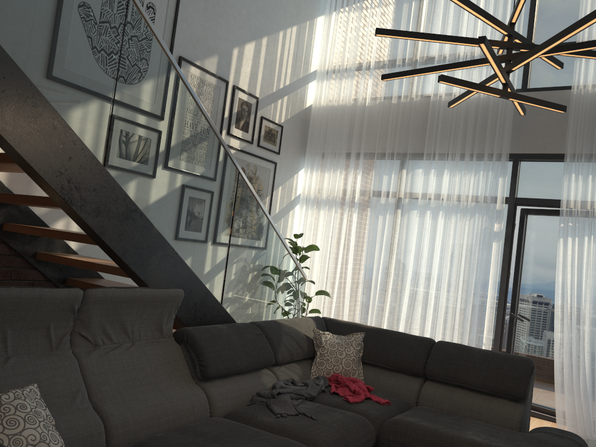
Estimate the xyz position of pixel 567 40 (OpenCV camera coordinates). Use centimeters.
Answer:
(265, -180, 507)

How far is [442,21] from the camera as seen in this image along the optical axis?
5.46 metres

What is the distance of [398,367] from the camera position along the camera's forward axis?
3596 mm

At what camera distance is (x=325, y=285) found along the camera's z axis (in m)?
5.94

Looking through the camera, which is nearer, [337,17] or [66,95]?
[66,95]

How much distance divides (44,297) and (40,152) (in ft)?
2.09

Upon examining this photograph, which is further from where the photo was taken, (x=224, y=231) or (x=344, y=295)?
(x=344, y=295)

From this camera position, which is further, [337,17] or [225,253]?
[337,17]

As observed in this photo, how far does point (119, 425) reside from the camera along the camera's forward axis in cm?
222

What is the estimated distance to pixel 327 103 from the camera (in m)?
6.11

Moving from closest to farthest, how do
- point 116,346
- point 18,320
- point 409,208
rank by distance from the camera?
point 18,320 < point 116,346 < point 409,208

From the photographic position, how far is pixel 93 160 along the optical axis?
2.50 m

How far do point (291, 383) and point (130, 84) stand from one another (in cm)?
202

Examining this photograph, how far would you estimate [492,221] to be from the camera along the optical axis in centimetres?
501

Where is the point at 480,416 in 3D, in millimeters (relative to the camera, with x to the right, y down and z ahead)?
(1136, 1202, 3214)

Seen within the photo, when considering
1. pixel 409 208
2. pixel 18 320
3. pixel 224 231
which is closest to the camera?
pixel 18 320

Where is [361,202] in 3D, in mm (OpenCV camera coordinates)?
(707, -229, 5725)

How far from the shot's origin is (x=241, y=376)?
3045mm

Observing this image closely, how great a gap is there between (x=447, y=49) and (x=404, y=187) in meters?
1.51

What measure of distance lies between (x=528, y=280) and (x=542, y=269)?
0.59 ft

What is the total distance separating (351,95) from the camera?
591 centimetres

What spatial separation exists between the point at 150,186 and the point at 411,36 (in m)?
1.60

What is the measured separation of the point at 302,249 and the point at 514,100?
4001 millimetres
